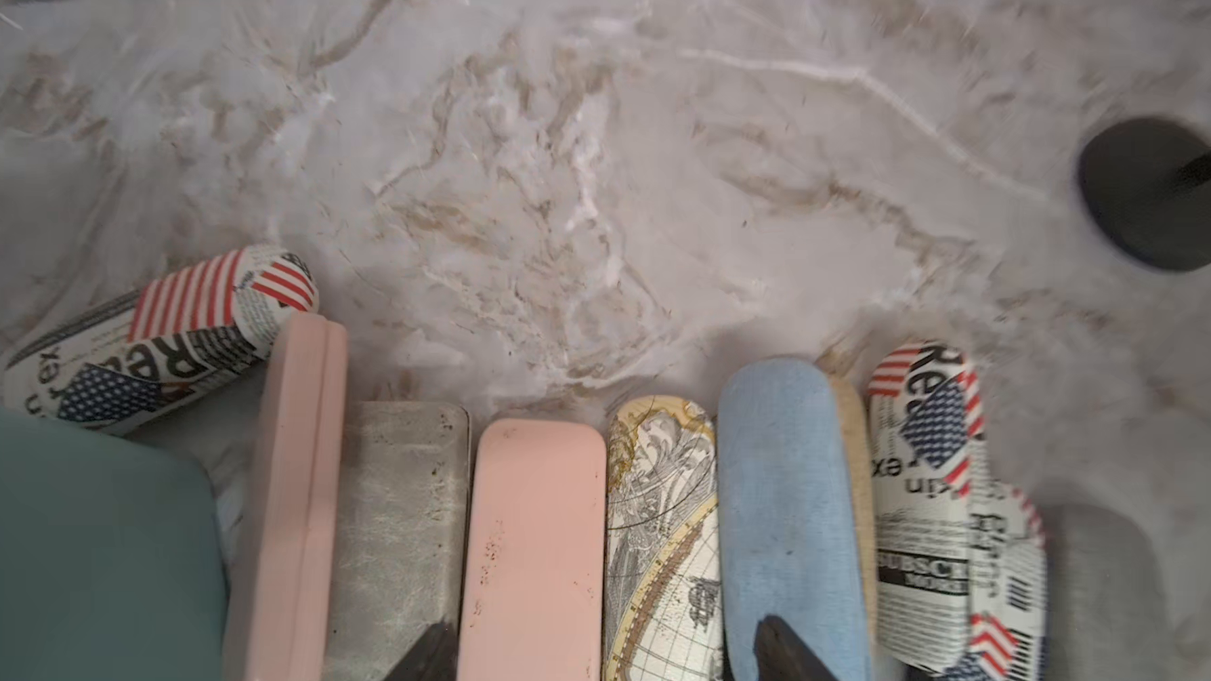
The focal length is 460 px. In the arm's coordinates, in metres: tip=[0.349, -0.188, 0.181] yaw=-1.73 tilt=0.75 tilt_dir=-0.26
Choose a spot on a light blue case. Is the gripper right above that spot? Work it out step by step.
Light blue case: at (789, 550)
Where the gripper would land: (579, 571)
Gap right in the image ≈ 0.095 m
Gap up in the image ≈ 0.010 m
Image right, in the arm's axes = (cos(yaw), sin(yaw)) = (cos(-1.73), sin(-1.73)) = (-0.159, -0.987)
Image up, in the arm's axes = (-sin(yaw), cos(yaw)) = (0.987, -0.159)
Move = gap right · image right + gap up · image up = 0.095 · (-0.159, -0.987) + 0.010 · (0.987, -0.159) = (-0.005, -0.095) m
Target = tip + move = (0.349, -0.188) + (-0.005, -0.095) = (0.344, -0.283) m
Length of the move = √((-0.005)² + (-0.095)²) = 0.095 m
Lined up (within 0.02 m)? 0.095 ≥ 0.02, so no
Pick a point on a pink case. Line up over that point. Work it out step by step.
Pink case: at (274, 641)
Where the gripper would land: (579, 571)
Gap right in the image ≈ -0.122 m
Gap up in the image ≈ -0.020 m
Image right, in the arm's axes = (cos(yaw), sin(yaw)) = (cos(-1.73), sin(-1.73)) = (-0.159, -0.987)
Image up, in the arm's axes = (-sin(yaw), cos(yaw)) = (0.987, -0.159)
Move = gap right · image right + gap up · image up = -0.122 · (-0.159, -0.987) + (-0.020) · (0.987, -0.159) = (0.000, 0.124) m
Target = tip + move = (0.349, -0.188) + (0.000, 0.124) = (0.349, -0.064) m
Length of the move = √(0.000² + 0.124²) = 0.124 m
Lined up before moving (within 0.02 m)? 0.124 ≥ 0.02, so no
